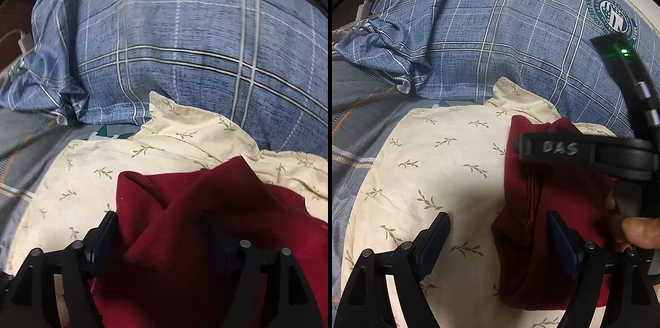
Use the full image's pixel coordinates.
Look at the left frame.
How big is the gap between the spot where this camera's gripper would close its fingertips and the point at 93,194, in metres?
0.07

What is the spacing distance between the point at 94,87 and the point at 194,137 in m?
0.17

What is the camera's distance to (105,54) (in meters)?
0.17

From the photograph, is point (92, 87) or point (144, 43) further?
point (92, 87)

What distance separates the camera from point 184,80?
15.3 centimetres

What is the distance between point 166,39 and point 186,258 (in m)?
0.20

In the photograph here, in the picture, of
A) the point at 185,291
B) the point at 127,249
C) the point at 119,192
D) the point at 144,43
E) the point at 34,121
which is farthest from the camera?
the point at 34,121

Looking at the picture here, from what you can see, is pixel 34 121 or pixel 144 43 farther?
pixel 34 121

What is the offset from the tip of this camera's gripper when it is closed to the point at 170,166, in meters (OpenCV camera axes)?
(0.012, -0.040, 0.031)

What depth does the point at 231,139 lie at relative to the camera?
166 millimetres

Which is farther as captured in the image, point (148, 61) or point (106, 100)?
point (106, 100)

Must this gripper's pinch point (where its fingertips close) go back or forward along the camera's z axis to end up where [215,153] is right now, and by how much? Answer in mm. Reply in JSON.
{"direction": "forward", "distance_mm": 41}

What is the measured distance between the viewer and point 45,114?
21.5cm

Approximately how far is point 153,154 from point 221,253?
122 mm

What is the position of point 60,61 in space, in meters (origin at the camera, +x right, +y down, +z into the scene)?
(-0.167, -0.174, 0.174)

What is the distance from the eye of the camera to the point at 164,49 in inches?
5.44

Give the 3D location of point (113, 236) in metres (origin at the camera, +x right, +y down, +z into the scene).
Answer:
(-0.033, 0.048, 0.092)

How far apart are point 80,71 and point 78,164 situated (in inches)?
6.26

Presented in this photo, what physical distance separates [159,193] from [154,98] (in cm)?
12.1

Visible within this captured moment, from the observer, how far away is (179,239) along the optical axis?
90 millimetres

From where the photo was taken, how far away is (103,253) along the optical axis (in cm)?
7.2

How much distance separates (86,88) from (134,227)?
240 mm

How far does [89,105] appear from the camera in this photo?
0.25 meters

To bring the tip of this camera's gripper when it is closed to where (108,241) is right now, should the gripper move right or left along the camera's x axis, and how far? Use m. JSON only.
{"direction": "left", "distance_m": 0.029}

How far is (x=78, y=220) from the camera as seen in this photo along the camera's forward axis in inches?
5.26

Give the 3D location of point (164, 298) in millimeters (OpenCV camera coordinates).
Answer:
(1, 79, 67)

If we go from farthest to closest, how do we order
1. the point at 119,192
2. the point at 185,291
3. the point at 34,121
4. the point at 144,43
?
the point at 34,121
the point at 144,43
the point at 119,192
the point at 185,291
